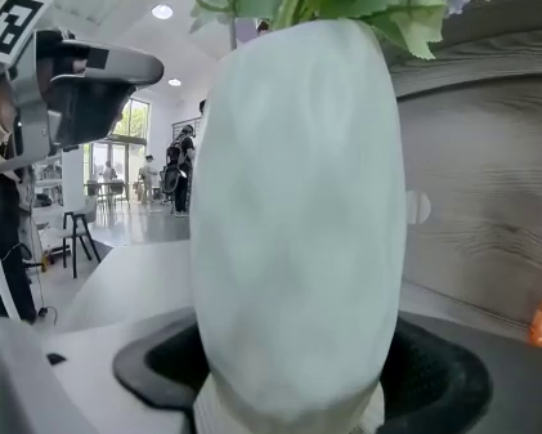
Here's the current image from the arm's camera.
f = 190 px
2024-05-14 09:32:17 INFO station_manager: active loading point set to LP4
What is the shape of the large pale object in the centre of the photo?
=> It is a tall, rounded form that tapers towards the bottom.
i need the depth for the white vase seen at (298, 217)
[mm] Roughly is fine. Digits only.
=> 58
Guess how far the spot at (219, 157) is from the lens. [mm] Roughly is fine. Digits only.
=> 65
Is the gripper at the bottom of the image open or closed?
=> The gripper is partly open, with its jaws on either side of an object.
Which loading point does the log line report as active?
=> The active loading point is LP4.
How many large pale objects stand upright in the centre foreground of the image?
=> Just one.
